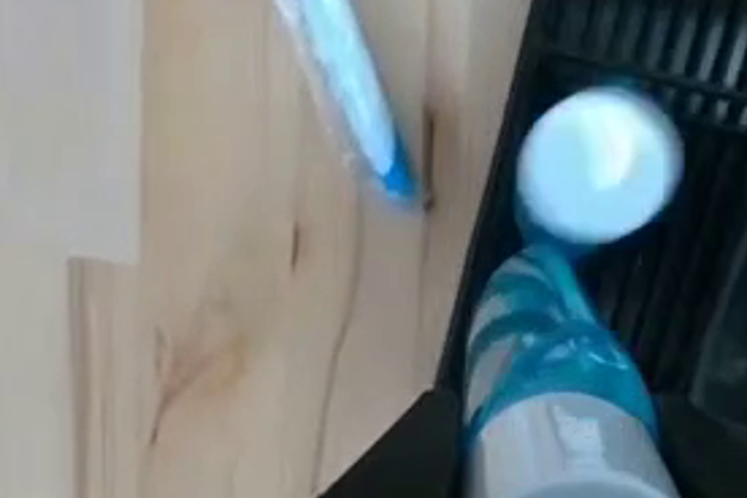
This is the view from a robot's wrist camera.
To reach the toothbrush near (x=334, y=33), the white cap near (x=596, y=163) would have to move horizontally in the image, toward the left.
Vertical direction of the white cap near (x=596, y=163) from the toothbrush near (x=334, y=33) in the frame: down
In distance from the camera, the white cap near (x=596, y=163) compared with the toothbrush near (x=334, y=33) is closer.
